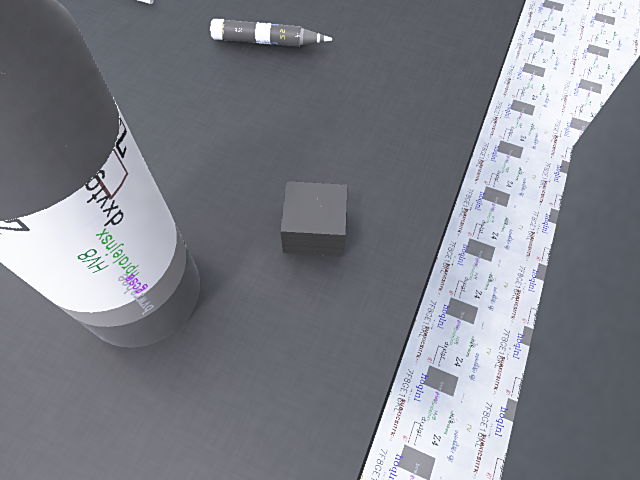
Tell me how far into the scene the spot at <189, 276> sits, measured from the camera. Give it in meters. 0.287
How much distance separates the camera from the block at <314, 218>? Give it in meters. 0.304
Relative to the camera, is the marker at <264, 33> farther off than the spot at <71, 354>? yes
